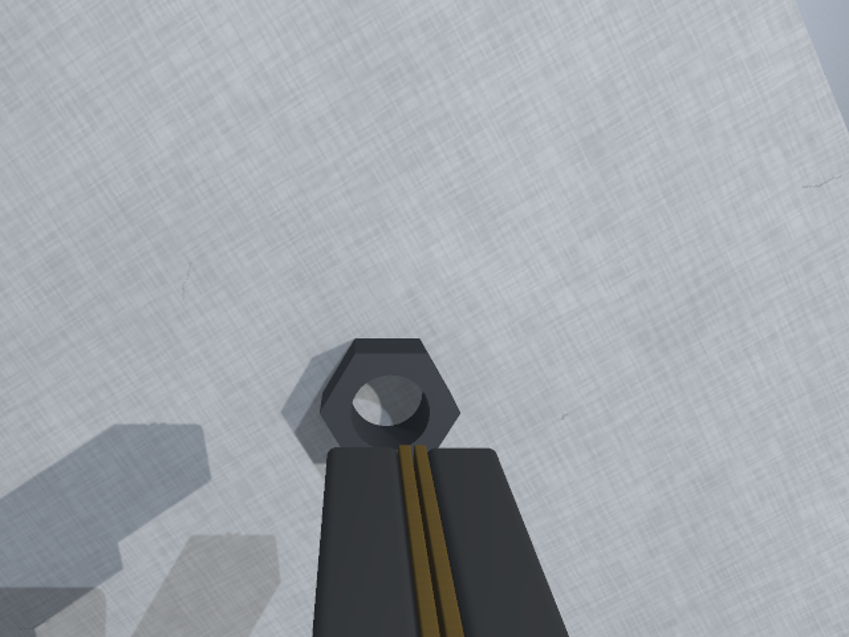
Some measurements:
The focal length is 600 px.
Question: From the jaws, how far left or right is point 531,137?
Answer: 4.7 cm right

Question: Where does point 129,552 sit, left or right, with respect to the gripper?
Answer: Left

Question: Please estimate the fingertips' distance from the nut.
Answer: About 8.0 cm

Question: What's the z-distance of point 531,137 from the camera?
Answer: About 19.0 cm

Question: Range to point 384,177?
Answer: About 19.2 cm

